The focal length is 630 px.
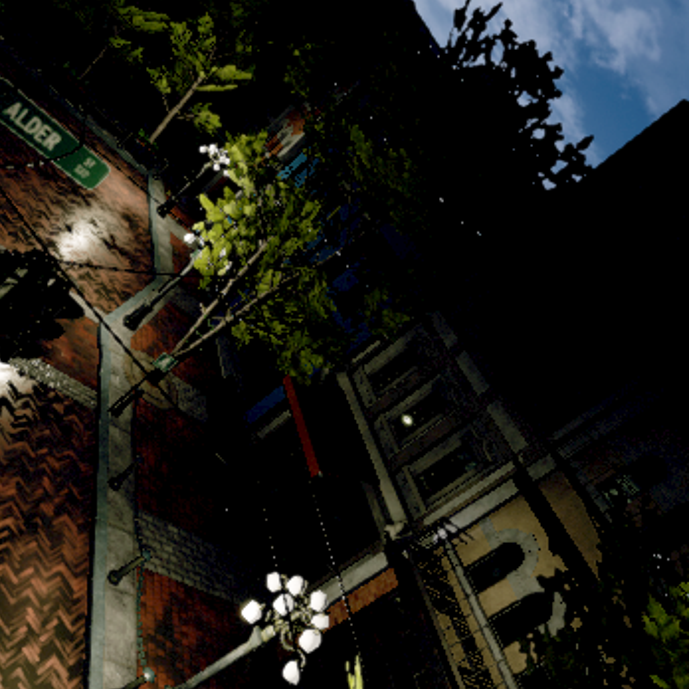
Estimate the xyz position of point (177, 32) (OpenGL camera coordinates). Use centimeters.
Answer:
(-620, 1145, -2273)

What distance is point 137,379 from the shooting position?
15130 mm

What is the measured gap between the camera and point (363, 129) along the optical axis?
12.6 metres

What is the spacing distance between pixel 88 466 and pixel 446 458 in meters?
7.20

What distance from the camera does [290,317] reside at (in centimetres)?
1509

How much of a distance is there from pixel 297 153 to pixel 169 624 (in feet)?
64.1

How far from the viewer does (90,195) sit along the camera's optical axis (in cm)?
2008

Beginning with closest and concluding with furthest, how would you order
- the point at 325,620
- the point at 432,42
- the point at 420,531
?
the point at 325,620 < the point at 420,531 < the point at 432,42

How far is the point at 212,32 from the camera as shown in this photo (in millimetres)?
23045

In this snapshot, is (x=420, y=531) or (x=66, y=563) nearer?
(x=66, y=563)

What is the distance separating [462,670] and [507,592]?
1.78 metres

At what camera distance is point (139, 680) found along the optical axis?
8896 millimetres

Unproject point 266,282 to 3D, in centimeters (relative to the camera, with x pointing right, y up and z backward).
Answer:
(-206, 161, -1620)

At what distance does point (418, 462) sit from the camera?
1375 centimetres

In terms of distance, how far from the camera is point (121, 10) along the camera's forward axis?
2176 cm

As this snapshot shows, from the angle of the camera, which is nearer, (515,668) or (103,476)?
(515,668)

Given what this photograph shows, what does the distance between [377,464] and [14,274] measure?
1004 centimetres

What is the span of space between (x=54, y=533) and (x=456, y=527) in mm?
6980

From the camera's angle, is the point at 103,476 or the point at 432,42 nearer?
the point at 103,476

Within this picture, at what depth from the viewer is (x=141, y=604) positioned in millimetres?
10771

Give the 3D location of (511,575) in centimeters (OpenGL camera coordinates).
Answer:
(288, -403, -1136)

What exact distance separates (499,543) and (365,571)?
2.68 m

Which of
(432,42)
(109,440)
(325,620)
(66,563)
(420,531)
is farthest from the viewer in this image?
(432,42)
